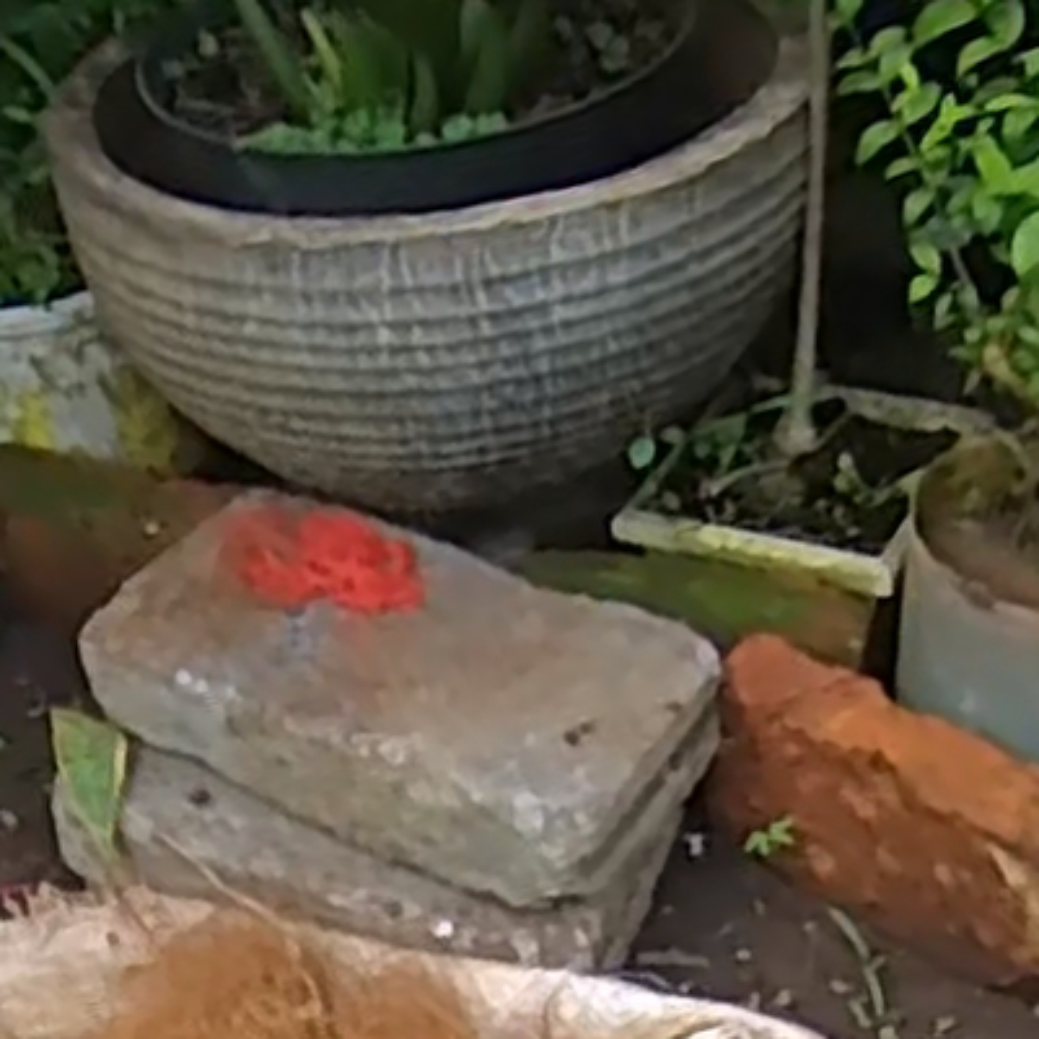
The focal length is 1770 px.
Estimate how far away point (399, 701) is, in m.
0.81
